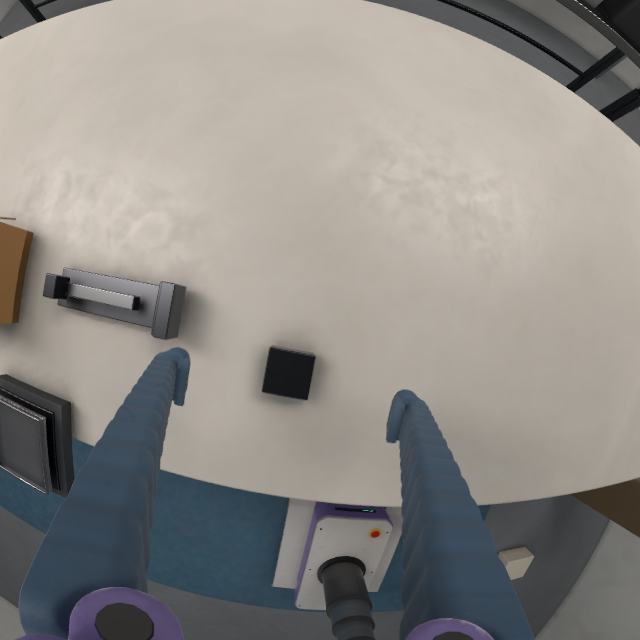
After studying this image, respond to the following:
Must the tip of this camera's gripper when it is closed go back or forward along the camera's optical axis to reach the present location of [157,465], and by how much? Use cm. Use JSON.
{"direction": "back", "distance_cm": 18.4}

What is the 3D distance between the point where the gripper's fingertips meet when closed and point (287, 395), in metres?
0.110

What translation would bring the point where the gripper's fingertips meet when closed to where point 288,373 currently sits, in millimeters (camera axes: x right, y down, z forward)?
(-11, -3, 106)

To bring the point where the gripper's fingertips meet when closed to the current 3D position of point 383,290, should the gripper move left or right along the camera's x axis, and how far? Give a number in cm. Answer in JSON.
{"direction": "right", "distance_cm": 11.6}

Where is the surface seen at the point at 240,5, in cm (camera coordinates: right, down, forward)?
(-15.9, -62.8, 40.9)

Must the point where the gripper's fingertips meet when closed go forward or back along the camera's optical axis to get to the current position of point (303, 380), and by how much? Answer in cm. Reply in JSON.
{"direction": "forward", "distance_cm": 10.7}

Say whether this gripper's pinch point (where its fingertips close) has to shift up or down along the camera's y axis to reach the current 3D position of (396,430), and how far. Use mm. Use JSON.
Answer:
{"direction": "down", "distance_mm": 24}

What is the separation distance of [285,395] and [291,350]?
0.058m

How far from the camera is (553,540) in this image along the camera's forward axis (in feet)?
4.537

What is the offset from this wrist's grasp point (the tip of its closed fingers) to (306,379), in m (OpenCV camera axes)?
(0.011, 0.005, 0.107)

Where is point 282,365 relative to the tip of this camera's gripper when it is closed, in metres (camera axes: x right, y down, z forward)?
(-0.019, -0.013, 0.105)

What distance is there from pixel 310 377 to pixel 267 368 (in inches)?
2.18

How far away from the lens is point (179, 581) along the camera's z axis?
1187 mm

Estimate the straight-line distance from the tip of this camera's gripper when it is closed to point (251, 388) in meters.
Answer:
0.149

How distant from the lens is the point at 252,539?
121.6 centimetres

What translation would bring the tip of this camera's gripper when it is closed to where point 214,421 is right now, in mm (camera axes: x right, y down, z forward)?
(-120, 73, 128)

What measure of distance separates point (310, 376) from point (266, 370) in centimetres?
5.6

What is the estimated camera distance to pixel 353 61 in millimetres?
429

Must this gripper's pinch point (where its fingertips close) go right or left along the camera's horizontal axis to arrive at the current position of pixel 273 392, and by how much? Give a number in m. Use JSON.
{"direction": "left", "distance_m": 0.031}

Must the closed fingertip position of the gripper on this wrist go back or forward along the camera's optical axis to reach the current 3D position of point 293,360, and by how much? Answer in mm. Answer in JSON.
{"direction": "forward", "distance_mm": 106}
